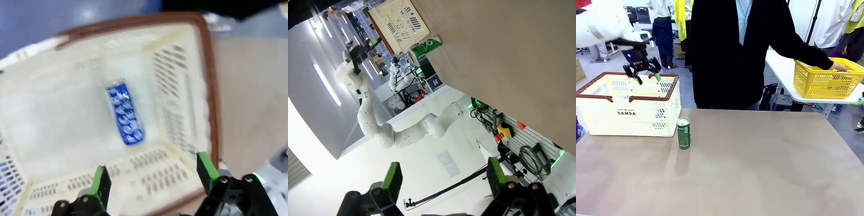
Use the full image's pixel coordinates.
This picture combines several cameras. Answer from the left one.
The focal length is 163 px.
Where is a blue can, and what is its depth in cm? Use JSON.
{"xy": [124, 114], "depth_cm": 28.9}
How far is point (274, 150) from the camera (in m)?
0.63
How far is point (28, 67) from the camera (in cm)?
16.3
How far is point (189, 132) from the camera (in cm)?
25.6
